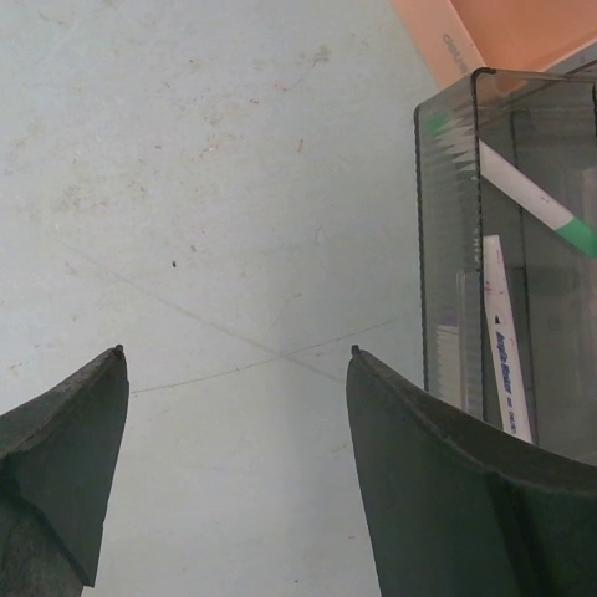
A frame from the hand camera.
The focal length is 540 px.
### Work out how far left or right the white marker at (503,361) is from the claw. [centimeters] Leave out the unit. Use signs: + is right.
13.8

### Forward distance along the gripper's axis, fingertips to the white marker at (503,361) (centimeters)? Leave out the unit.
6.8

